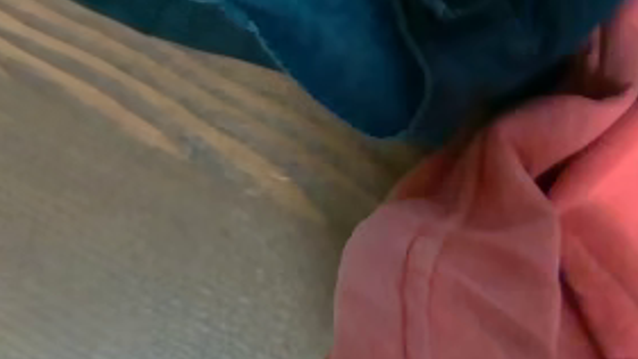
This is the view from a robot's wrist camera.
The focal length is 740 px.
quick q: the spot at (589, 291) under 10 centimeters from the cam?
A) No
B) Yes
A
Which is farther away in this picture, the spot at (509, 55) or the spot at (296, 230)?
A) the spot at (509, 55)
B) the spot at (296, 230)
B
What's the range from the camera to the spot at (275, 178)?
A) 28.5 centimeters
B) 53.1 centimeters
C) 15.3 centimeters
A
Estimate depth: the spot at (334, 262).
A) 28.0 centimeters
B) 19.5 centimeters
A
